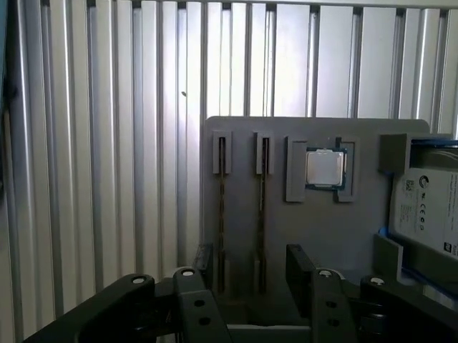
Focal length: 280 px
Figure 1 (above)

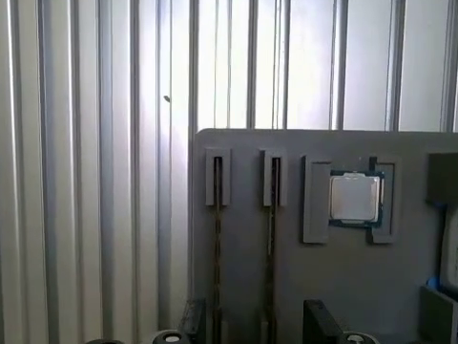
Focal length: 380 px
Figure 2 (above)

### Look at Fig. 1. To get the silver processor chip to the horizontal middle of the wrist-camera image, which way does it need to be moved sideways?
Left.

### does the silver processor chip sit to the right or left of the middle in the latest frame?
Right.

